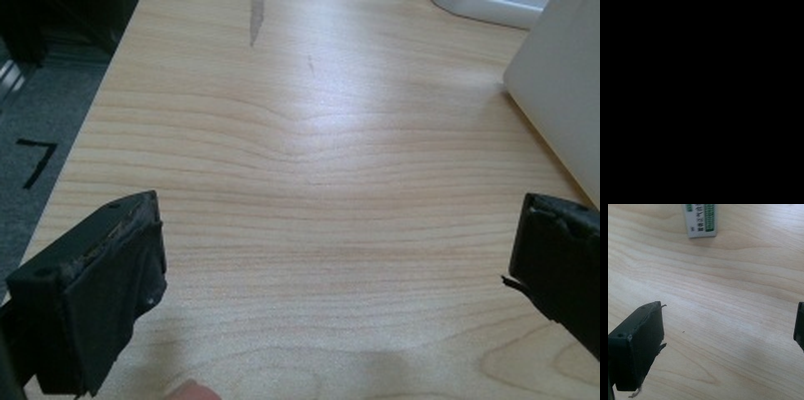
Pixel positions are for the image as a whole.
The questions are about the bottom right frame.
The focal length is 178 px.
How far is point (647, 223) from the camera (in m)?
0.180
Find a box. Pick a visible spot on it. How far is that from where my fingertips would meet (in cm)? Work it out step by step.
Where the fingertips would meet: pixel (728, 315), depth ≈ 11.2 cm
Box: pixel (700, 220), depth ≈ 15.6 cm
Ahead = object depth − fingertip depth = 15.6 − 11.2 = 4.4 cm
Right of the fingertips ≈ -2.1 cm
Down from the fingertips ≈ -8.0 cm
Total distance = √(ahead² + right² + down²) = √(4.4² + (-2.1)² + (-8.0)²) = 9.4 cm
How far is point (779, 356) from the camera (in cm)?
13.4
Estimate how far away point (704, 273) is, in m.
0.159
